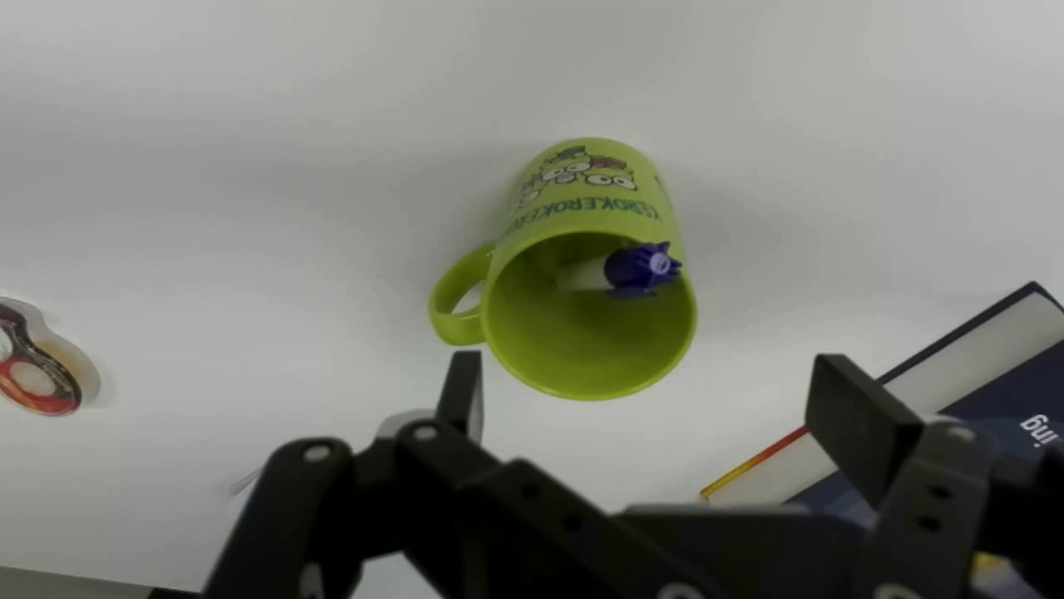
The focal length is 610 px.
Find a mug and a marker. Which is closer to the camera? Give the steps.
Mug: pixel (588, 344), depth ≈ 29.4 cm
Marker: pixel (626, 273), depth ≈ 22.1 cm
Depths: 22.1 < 29.4
Closer: marker
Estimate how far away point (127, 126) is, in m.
0.314
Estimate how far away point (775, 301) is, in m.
0.349
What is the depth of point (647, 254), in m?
0.206
